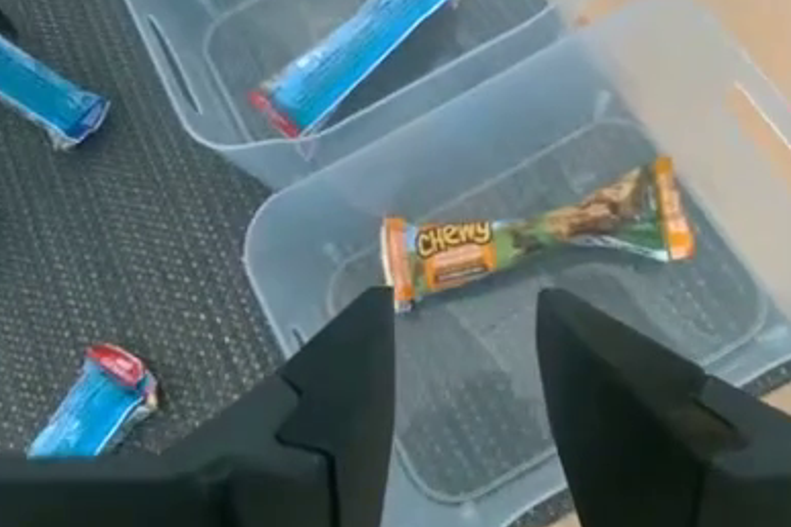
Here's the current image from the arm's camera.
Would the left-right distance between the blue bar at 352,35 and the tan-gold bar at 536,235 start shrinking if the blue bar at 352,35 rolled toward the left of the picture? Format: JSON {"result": "no"}
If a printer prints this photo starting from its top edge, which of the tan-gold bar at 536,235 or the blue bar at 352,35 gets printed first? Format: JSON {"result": "the blue bar"}
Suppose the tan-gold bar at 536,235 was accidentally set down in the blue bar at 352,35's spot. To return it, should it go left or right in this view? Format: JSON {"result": "right"}
